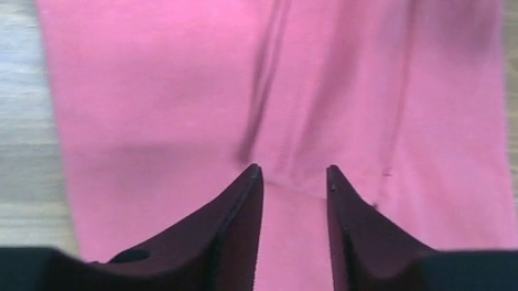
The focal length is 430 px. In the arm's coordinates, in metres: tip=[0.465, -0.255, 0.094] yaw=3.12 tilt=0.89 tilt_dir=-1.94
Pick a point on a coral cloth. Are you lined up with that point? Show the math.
Coral cloth: pixel (279, 11)
Where the gripper would land, going straight down: (243, 152)
Error right in the image ≈ 0.019 m
Error up in the image ≈ 0.070 m
Image right, in the arm's axes = (cos(yaw), sin(yaw)) = (cos(3.12), sin(3.12)) = (-1.000, 0.022)
Image up, in the arm's axes = (-sin(yaw), cos(yaw)) = (-0.022, -1.000)
Move = error right × image right + error up × image up = 0.019 × (-1.000, 0.022) + 0.070 × (-0.022, -1.000) = (-0.021, -0.070) m
Target = tip + move = (0.465, -0.255) + (-0.021, -0.070) = (0.444, -0.325) m
Distance to move = √((-0.021)² + (-0.070)²) = 0.073 m
Lined up (within 0.02 m)? 0.073 ≥ 0.02, so no
